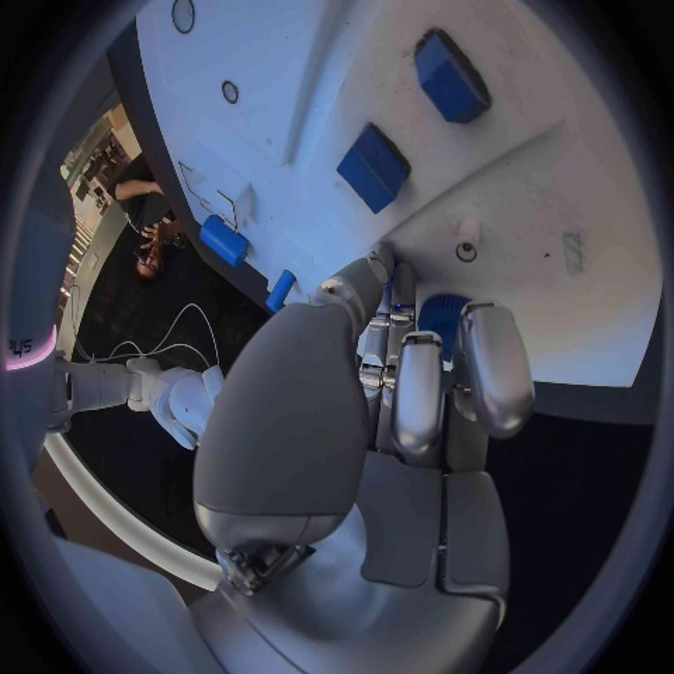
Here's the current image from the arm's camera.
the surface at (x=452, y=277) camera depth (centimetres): 10.3
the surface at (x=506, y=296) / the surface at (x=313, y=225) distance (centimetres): 13.4
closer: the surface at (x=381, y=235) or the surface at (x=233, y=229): surface at (x=381, y=235)
